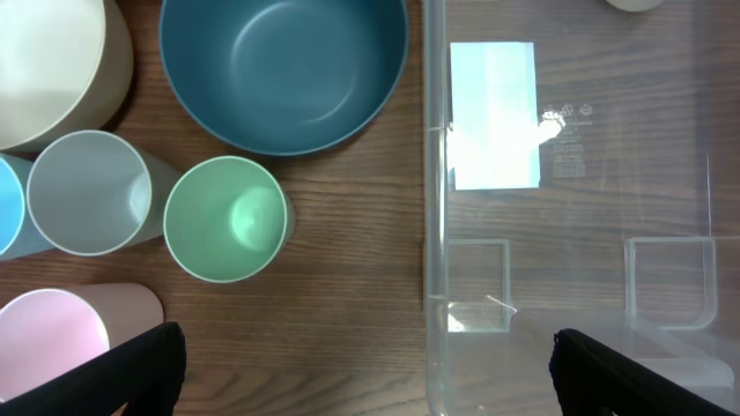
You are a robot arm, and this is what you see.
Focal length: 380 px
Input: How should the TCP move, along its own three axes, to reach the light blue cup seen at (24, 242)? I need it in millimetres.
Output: In the end effector's own frame, reaching the light blue cup seen at (24, 242) takes a move of 219 millimetres to the left, 49 millimetres down and 130 millimetres forward.
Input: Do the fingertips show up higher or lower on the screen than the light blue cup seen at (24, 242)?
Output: In the photo, the fingertips appear lower than the light blue cup seen at (24, 242).
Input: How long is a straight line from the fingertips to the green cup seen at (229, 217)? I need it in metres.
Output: Distance from the claw tips to the green cup seen at (229, 217) is estimated at 0.241 metres.
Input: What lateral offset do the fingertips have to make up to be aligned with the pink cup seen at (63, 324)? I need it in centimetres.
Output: The lateral offset of the pink cup seen at (63, 324) from the gripper fingertips is 22.6 centimetres to the left.
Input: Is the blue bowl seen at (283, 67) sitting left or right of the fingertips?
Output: Relative to my fingers, the blue bowl seen at (283, 67) is on my left.
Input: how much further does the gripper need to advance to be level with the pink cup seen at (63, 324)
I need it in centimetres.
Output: Looking down the gripper's axis, the fingertips are behind the pink cup seen at (63, 324) by 13.6 centimetres.
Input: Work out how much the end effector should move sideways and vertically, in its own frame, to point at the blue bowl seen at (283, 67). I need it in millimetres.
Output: The sideways and vertical offset from the gripper's axis to the blue bowl seen at (283, 67) is 74 millimetres to the left and 41 millimetres up.
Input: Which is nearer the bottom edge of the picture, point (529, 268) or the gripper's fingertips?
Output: The gripper's fingertips are closer to the bottom edge than point (529, 268).
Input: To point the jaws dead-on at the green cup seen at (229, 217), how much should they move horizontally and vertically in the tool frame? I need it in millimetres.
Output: The alignment correction needed for the green cup seen at (229, 217) in the tool frame is 116 millimetres to the left and 68 millimetres down.
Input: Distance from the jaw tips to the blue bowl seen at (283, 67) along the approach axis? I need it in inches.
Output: Depth-wise, along the approach, the blue bowl seen at (283, 67) lies in front of the fingers by 10.4 inches.
